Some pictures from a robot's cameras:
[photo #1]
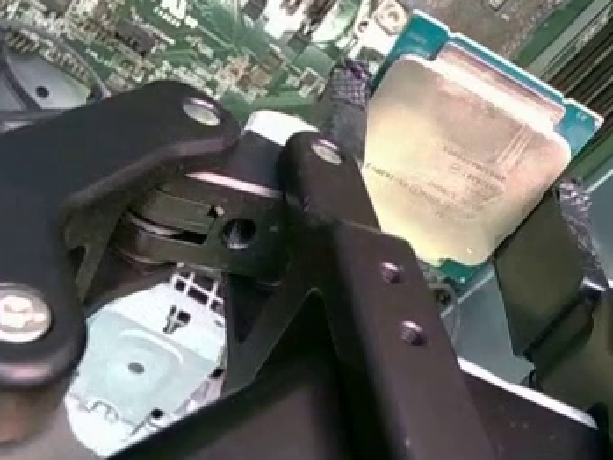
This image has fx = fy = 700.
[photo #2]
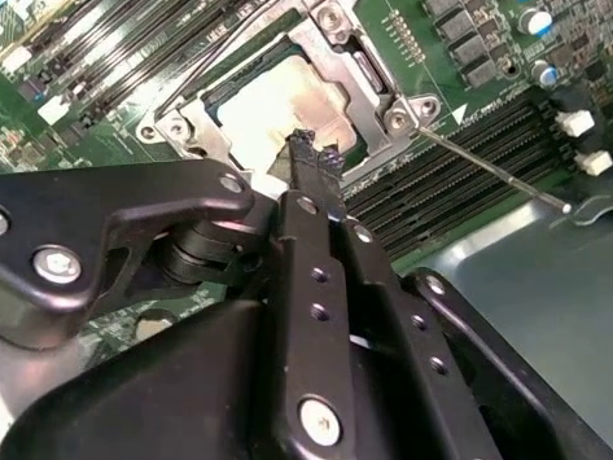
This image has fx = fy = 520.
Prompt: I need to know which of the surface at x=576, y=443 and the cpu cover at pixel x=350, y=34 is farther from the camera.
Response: The cpu cover at pixel x=350, y=34

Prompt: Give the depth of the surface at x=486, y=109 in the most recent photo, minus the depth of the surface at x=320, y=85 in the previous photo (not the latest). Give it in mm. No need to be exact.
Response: -90 millimetres

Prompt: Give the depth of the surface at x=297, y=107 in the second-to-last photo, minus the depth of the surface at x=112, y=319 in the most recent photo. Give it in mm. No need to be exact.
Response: 51 millimetres

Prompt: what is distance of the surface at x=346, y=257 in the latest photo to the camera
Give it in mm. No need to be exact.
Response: 117 millimetres

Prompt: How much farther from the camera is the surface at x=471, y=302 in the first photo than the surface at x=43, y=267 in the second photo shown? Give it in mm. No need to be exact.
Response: 266 millimetres

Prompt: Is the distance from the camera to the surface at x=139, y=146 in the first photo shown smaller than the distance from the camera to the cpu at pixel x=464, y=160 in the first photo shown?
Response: Yes

